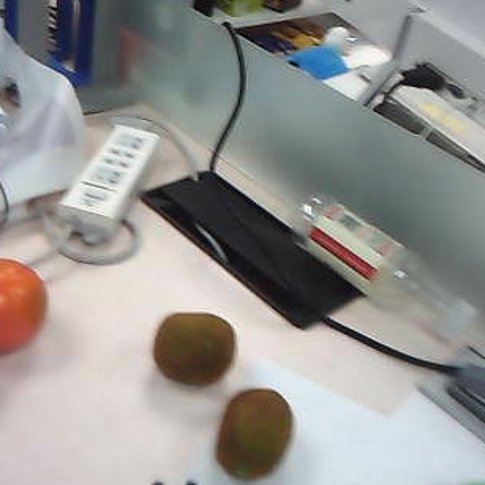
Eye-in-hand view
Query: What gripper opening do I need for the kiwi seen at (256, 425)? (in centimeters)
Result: Roughly 5.4 cm.
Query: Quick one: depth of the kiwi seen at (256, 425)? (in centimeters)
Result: Roughly 53.6 cm.
